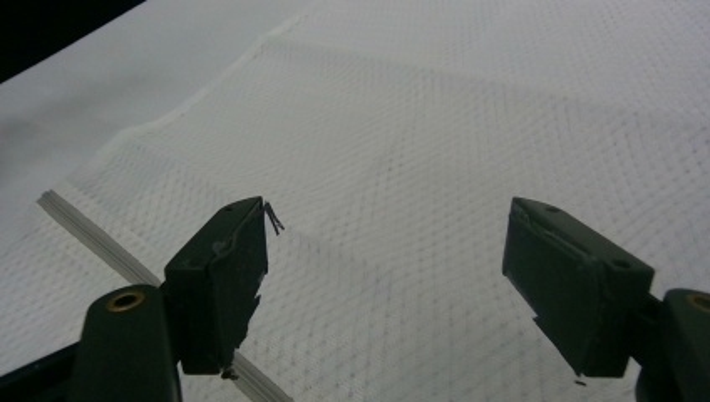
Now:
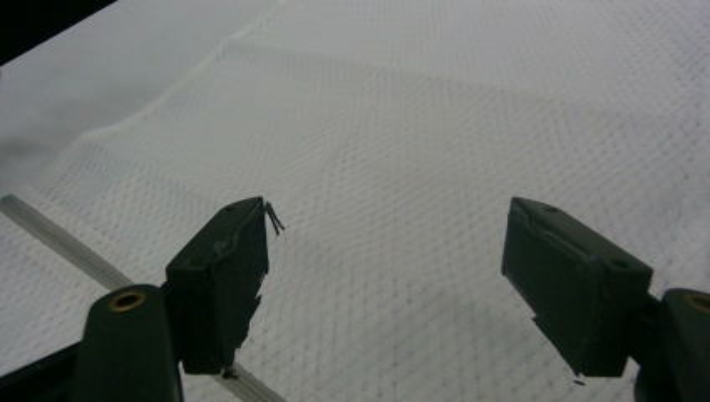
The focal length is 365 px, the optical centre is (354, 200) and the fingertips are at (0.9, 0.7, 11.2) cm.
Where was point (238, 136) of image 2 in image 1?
[277, 138]
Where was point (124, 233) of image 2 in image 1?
[161, 236]
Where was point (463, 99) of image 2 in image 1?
[518, 106]
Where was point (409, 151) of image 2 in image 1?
[460, 161]
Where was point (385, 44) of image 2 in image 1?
[433, 44]
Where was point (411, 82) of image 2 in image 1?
[461, 86]
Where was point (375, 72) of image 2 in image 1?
[422, 74]
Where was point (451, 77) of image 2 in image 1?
[505, 82]
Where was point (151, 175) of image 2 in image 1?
[188, 176]
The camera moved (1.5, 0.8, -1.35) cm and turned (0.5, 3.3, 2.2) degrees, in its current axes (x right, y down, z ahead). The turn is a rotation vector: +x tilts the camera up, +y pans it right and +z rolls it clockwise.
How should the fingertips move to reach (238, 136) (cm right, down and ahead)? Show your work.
Same point in image 1: (277, 138)
Lens distortion: small
With the camera's turn undone = (277, 138) rotated by (-0.5, -3.3, -2.2) degrees = (253, 144)
Shift in x = 253 - 238 = 15 px
Pixels from centre = 253 - 354 = -101 px
Depth = (focal length * move right - pixels from centre * move ahead) / shift = (365 * 1.5 - (-101) * (-1.35)) / 15 = (547.5 - 136.35) / 15 = 411.15 / 15 = 27.4 cm
Right of the camera = (x - centre x) * depth / focal length = (238 - 354) * 27.4 / 365 = -8.7 cm
Down from the camera = (y - centre y) * depth / focal length = (136 - 200) * 27.4 / 365 = -4.8 cm
From the fingertips = (right, down, depth) - fingertips = (-8.7, -4.8, 27.4) - (0.9, 0.7, 11.2) = (-9.6, -5.5, 16.2) cm
Between the fingers? no
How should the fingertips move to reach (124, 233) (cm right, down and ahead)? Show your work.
Same point in image 1: (161, 236)
Lens distortion: small
With the camera's turn undone = (161, 236) rotated by (-0.5, -3.3, -2.2) degrees = (135, 249)
Shift in y = 249 - 233 = 16 px
Pixels from centre = 249 - 200 = 49 px
Depth = (focal length * move down - pixels from centre * move ahead) / shift = (365 * 0.8 - 49 * (-1.35)) / 16 = (292 - (-66.15)) / 16 = 358.15 / 16 = 22.4 cm
Right of the camera = (x - centre x) * depth / focal length = (124 - 354) * 22.4 / 365 = -14.1 cm
Down from the camera = (y - centre y) * depth / focal length = (233 - 200) * 22.4 / 365 = 2.0 cm
From the fingertips = (right, down, depth) - fingertips = (-14.1, 2.0, 22.4) - (0.9, 0.7, 11.2) = (-15.0, 1.3, 11.2) cm
Between the fingers? no
